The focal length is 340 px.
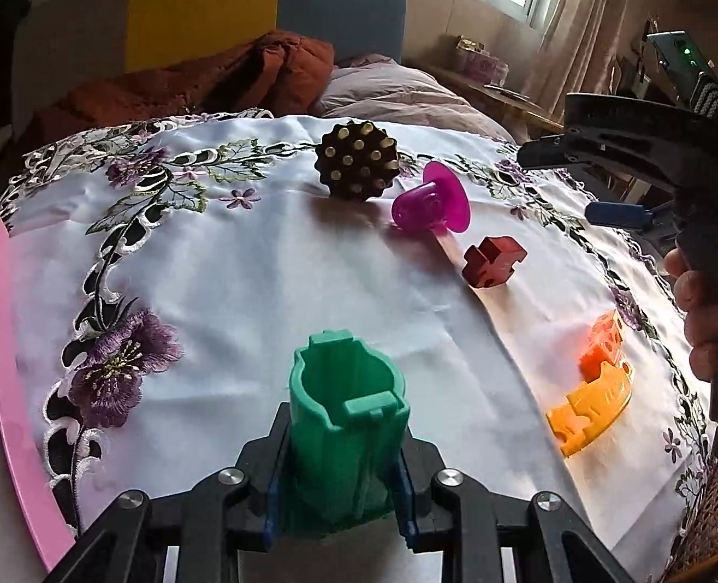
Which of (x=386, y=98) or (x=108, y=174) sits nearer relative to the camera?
(x=108, y=174)

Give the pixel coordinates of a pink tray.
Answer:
(8, 380)

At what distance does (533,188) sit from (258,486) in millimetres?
438

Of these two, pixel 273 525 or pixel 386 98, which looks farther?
pixel 386 98

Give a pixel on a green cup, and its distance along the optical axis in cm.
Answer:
(346, 424), 7.0 cm

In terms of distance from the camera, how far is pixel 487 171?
0.371 metres

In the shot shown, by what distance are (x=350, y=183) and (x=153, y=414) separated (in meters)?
0.196

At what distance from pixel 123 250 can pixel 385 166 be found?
0.611 feet

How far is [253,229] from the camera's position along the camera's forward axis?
20.0 centimetres

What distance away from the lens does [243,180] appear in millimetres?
239

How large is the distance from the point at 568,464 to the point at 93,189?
38.5 cm

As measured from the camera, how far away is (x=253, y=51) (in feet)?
1.697

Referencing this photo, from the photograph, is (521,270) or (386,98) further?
(386,98)

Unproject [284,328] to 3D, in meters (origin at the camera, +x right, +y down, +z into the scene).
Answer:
(-0.035, 0.017, 0.154)

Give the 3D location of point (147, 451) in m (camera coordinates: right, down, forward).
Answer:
(-0.079, 0.059, 0.097)

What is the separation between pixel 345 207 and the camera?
0.240 m

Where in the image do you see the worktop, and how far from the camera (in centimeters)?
(249, 292), 16.5 centimeters

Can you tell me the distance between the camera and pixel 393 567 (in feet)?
0.291

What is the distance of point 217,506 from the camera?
57 millimetres

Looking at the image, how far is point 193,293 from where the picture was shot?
6.10 inches
